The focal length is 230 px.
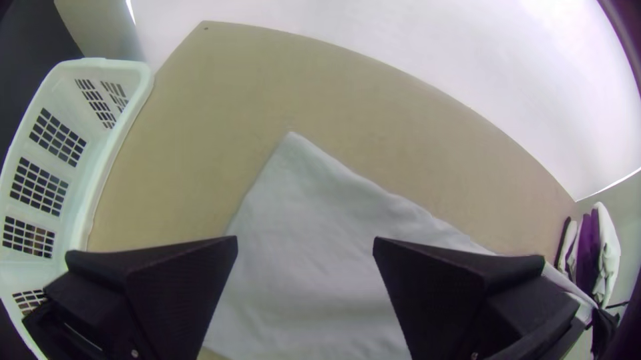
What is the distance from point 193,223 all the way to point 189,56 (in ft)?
0.788

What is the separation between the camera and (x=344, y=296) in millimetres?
204

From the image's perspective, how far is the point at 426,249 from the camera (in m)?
0.071

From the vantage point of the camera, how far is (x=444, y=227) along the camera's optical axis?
242 mm

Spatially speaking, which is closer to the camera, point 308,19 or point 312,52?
point 312,52

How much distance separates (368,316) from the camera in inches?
7.82

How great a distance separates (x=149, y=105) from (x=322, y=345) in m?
0.345

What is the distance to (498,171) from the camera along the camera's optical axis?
28.7 centimetres

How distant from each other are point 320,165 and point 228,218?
4.30 inches

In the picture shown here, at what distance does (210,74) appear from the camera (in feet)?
0.854

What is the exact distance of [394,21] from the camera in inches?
12.54

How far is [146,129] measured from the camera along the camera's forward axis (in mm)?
227

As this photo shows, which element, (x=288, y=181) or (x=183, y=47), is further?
(x=183, y=47)

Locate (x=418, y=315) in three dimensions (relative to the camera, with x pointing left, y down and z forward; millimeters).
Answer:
(-41, 47, 66)

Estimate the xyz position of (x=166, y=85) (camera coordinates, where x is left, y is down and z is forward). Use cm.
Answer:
(18.5, -13.3, 24.8)

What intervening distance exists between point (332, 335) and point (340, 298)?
0.134 feet

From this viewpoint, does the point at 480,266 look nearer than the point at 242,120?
Yes
